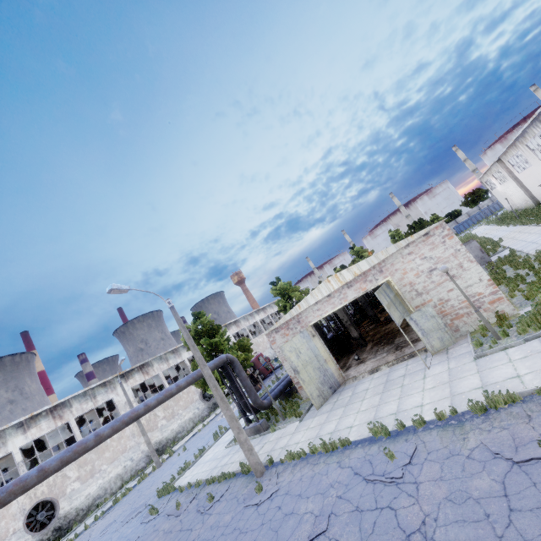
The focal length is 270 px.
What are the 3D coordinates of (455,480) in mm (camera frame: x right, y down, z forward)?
(4166, 4738, 6102)

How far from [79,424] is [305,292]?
3673 centimetres

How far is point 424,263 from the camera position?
1326 centimetres

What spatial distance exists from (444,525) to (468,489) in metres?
0.95

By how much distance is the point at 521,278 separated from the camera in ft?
47.4

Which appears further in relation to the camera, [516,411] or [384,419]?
[384,419]

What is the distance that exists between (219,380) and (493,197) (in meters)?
82.7

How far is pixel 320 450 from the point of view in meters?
10.7

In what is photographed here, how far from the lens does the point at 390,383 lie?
41.7 ft

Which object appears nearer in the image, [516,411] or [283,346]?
[516,411]

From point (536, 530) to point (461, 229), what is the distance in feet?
255

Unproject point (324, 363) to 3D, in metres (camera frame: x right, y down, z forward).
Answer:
(3.19, 5.56, 16.09)

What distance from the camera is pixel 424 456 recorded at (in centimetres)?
730

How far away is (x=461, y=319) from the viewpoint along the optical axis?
42.0 ft

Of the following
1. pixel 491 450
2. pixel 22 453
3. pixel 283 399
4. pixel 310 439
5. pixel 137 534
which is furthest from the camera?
pixel 22 453

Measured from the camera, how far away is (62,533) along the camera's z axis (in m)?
21.7

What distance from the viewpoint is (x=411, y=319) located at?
41.5 feet

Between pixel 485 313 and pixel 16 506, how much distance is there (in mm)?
34602

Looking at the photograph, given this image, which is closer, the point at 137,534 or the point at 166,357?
the point at 137,534

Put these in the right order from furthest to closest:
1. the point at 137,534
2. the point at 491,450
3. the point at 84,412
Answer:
the point at 84,412
the point at 137,534
the point at 491,450

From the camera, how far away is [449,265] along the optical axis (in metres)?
12.7

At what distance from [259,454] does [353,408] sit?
18.3ft

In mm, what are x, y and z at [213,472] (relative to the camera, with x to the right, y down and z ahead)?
(-3281, 11593, 15555)
